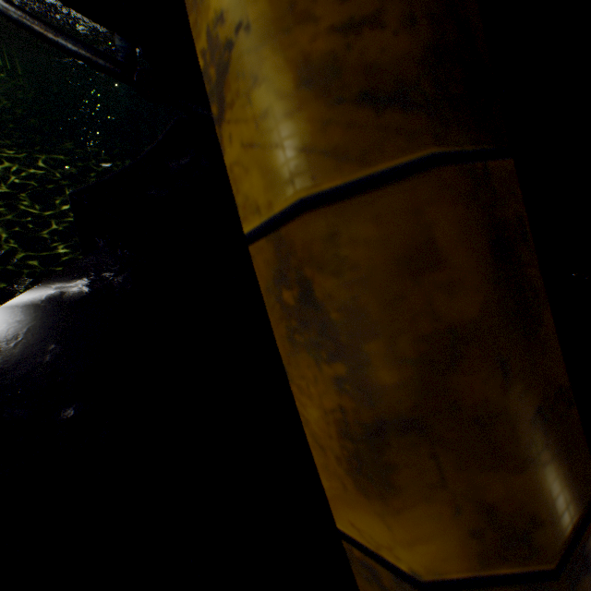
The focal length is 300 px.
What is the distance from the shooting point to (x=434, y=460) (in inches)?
13.6

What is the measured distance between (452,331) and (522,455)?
0.53 ft

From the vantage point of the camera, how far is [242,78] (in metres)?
0.38

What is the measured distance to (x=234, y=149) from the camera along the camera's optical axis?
0.43 meters

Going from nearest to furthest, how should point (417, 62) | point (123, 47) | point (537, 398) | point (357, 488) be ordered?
1. point (417, 62)
2. point (537, 398)
3. point (357, 488)
4. point (123, 47)

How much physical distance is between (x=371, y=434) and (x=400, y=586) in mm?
236

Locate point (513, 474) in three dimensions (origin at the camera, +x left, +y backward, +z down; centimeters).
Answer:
(-24, -33, 20)

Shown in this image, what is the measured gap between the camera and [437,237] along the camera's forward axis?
0.32m

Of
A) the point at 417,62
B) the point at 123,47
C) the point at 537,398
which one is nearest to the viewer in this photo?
the point at 417,62

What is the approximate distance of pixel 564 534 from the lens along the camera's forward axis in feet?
1.16

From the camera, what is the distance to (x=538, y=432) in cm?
35

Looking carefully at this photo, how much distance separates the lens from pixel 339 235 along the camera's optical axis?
0.34 meters

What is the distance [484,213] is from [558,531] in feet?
1.25

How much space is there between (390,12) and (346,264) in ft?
0.86

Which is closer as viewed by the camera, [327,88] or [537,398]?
[327,88]

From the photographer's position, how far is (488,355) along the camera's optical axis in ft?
1.05

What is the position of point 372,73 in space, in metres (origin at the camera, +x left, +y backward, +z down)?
(-0.08, -0.31, -0.24)

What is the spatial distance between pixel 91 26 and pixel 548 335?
51.6 feet

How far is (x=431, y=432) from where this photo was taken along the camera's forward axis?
1.13ft

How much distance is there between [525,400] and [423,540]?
0.69ft

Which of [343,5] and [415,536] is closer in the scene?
[343,5]

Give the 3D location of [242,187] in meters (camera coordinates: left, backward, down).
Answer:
(0.08, -0.44, -0.16)

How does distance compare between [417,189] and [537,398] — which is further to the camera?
[537,398]
